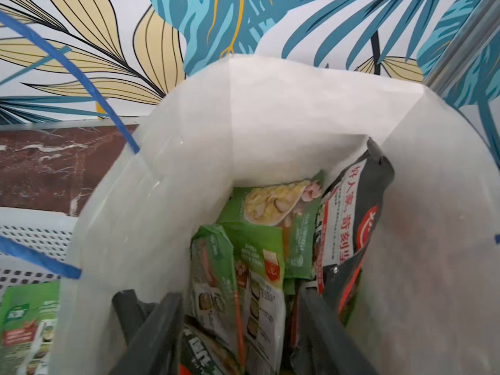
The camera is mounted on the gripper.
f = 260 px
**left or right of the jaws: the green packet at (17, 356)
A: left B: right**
A

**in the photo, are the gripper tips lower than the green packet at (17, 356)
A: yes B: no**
B

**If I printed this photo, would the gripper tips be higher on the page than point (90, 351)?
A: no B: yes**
B

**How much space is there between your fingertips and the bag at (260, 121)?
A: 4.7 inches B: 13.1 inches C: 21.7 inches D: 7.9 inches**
D

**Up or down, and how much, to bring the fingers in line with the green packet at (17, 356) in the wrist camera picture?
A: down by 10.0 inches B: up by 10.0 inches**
A

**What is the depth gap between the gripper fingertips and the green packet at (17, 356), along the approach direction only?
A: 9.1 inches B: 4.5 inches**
B

